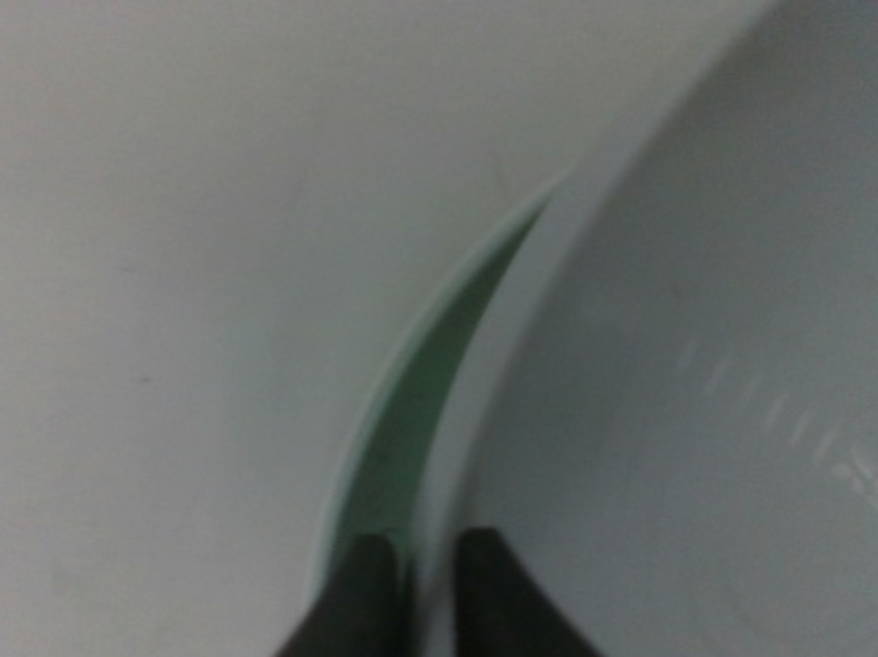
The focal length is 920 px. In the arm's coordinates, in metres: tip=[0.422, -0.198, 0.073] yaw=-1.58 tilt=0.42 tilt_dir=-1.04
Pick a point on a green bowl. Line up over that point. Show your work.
Green bowl: at (409, 398)
Where the gripper would land: (319, 503)
Error right in the picture: about 0.017 m
Error up in the picture: about 0.018 m
Picture right, in the arm's axes = (cos(yaw), sin(yaw)) = (cos(-1.58), sin(-1.58)) = (-0.009, -1.000)
Picture up, in the arm's axes = (-sin(yaw), cos(yaw)) = (1.000, -0.009)
Move = error right * picture right + error up * picture up = 0.017 * (-0.009, -1.000) + 0.018 * (1.000, -0.009) = (0.018, -0.017) m
Goal = tip + move = (0.422, -0.198) + (0.018, -0.017) = (0.440, -0.215) m
Length of the move = sqrt(0.018^2 + (-0.017)^2) = 0.025 m
Lined up before moving (within 0.02 m)? 0.025 >= 0.02, so no
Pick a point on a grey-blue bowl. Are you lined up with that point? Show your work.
Grey-blue bowl: at (766, 409)
Where the gripper would land: (319, 503)
Error right in the picture: about 0.074 m
Error up in the picture: about 0.015 m
Picture right, in the arm's axes = (cos(yaw), sin(yaw)) = (cos(-1.58), sin(-1.58)) = (-0.009, -1.000)
Picture up, in the arm's axes = (-sin(yaw), cos(yaw)) = (1.000, -0.009)
Move = error right * picture right + error up * picture up = 0.074 * (-0.009, -1.000) + 0.015 * (1.000, -0.009) = (0.014, -0.074) m
Goal = tip + move = (0.422, -0.198) + (0.014, -0.074) = (0.436, -0.272) m
Length of the move = sqrt(0.014^2 + (-0.074)^2) = 0.075 m
Lined up (within 0.02 m)? 0.075 >= 0.02, so no
